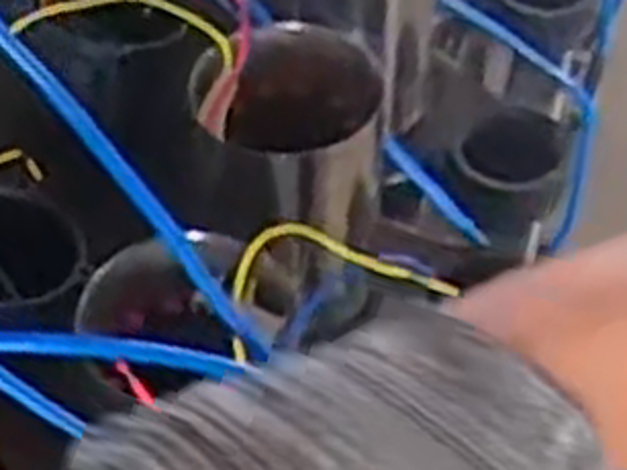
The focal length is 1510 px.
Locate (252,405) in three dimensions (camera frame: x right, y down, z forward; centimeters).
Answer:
(-1.2, 3.4, 30.1)

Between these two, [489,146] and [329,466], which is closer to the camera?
[329,466]

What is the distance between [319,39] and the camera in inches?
29.76

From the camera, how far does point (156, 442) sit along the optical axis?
0.289 metres

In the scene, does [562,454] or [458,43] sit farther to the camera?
[458,43]

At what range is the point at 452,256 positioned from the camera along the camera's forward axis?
84.3 cm

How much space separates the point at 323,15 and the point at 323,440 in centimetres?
59.5

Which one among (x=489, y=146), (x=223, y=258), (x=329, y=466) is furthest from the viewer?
(x=489, y=146)

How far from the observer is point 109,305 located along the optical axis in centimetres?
66.5

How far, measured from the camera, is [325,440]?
0.293 metres

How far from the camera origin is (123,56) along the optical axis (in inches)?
34.58

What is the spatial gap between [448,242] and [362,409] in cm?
55.0

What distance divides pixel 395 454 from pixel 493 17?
0.706 m

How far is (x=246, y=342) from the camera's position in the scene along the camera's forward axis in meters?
0.599

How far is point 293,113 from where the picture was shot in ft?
2.539

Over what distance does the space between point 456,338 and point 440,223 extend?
1.744 ft

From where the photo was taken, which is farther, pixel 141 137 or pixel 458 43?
pixel 458 43

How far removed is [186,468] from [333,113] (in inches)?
19.92

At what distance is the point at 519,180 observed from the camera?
0.876 m

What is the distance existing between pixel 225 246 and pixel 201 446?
37.9 cm

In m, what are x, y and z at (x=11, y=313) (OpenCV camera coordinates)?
(-0.155, 0.041, 0.768)

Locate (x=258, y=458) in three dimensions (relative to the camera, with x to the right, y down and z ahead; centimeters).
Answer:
(-1.0, 4.2, 28.7)

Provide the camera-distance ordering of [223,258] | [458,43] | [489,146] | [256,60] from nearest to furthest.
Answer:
[223,258], [256,60], [489,146], [458,43]
